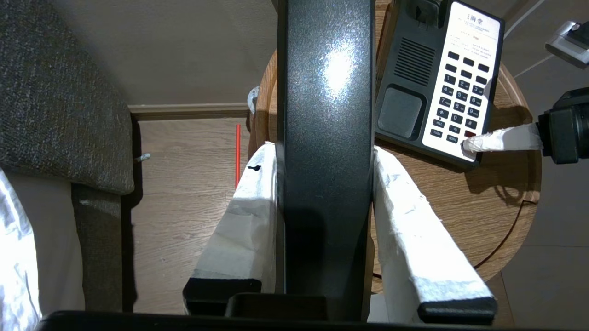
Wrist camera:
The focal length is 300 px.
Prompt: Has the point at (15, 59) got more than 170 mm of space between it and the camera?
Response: Yes.

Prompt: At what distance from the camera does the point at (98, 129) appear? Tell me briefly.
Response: Along the camera's viewing axis, the point at (98, 129) is 569 mm out.

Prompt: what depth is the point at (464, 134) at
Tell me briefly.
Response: The point at (464, 134) sits 356 mm from the camera.

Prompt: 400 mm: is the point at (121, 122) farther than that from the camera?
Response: Yes.

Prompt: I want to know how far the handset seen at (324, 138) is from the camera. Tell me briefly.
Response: The range from the camera to the handset seen at (324, 138) is 91 mm.

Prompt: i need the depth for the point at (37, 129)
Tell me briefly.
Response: In camera coordinates, the point at (37, 129) has a depth of 374 mm.

